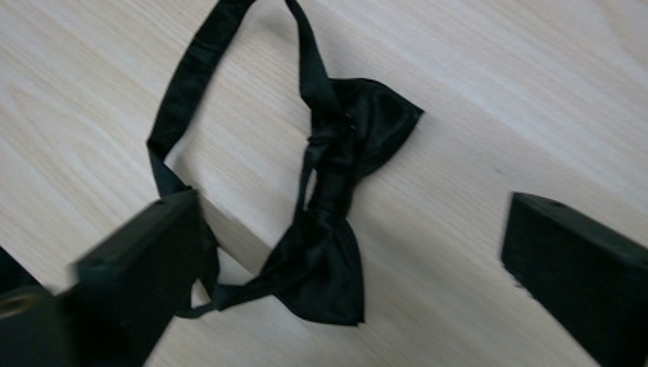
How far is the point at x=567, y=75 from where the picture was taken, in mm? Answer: The point at x=567, y=75 sits about 138 millimeters away.
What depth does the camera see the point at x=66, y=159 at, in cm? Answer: 16.2 centimeters.
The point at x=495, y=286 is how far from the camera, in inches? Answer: Roughly 5.3 inches.
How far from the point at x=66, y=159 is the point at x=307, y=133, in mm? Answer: It's about 120 millimeters.
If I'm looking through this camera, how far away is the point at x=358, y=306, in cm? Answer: Its depth is about 13.0 centimeters.
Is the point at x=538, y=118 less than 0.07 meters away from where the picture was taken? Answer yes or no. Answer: no
